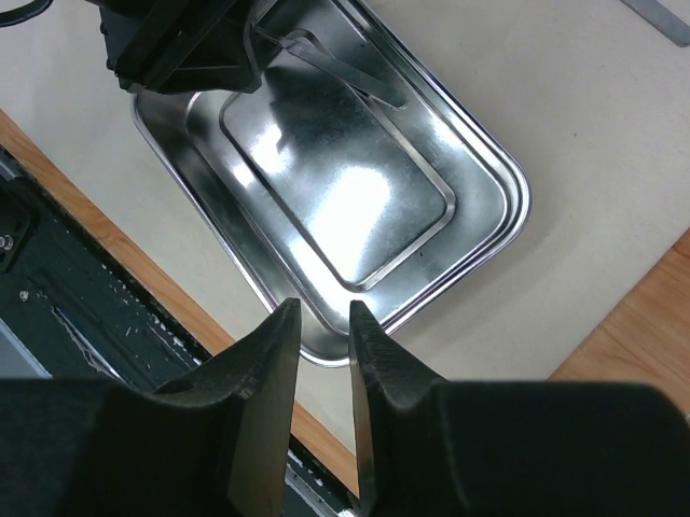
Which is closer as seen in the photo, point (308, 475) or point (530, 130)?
point (530, 130)

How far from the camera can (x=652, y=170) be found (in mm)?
226

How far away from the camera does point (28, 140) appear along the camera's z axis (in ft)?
1.246

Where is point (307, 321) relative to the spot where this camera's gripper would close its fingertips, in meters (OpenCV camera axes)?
(-0.016, 0.024, 0.132)

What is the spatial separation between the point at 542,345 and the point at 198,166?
0.262 metres

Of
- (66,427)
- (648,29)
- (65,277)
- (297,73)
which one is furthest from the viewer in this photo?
(65,277)

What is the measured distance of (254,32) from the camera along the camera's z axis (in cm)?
30.0

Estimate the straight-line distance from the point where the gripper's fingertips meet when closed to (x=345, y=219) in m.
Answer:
0.141

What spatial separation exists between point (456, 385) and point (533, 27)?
0.274m

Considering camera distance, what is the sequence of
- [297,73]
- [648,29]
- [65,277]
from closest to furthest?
[648,29]
[297,73]
[65,277]

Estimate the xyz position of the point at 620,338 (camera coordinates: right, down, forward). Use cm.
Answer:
(15.7, 4.7, 23.4)

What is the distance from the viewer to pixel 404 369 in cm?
8.5

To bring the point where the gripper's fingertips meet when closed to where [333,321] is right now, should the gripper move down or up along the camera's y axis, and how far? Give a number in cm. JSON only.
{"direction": "down", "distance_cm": 2.5}

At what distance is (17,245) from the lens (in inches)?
14.89

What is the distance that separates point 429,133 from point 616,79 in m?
0.105

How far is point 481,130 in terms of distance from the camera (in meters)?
0.224

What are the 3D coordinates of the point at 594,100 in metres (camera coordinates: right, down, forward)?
(0.142, -0.088, 0.234)

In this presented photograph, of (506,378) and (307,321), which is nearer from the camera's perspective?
(506,378)

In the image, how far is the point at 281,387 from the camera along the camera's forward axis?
11.2 centimetres

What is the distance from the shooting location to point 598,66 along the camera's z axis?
0.233 meters

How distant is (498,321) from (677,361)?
0.308 feet

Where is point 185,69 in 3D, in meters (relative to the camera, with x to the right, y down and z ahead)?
(-0.087, -0.104, 0.233)

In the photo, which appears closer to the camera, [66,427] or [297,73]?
[66,427]

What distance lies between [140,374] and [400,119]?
0.286 meters

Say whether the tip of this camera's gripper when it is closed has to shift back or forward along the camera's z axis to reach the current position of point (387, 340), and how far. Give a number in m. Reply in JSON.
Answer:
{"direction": "back", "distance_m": 0.045}

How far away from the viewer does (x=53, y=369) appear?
0.372 meters

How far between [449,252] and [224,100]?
0.647 ft
